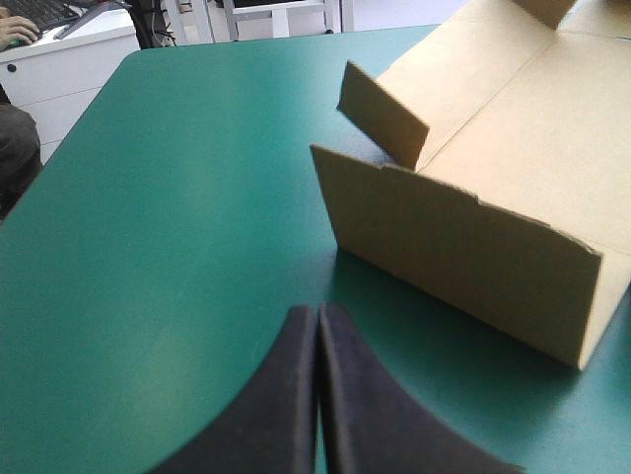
Query: Which has the lower depth value, the spot at (40, 218) or the box at (464, 247)?
Result: the box at (464, 247)
Query: Nearer to camera: the spot at (434, 322), or the bare table at (147, 197)?
Result: the spot at (434, 322)
Query: Estimate how far from the lens the spot at (190, 59) is. A rough figure will do. Say it as you would aloud.
Result: sixty-nine centimetres
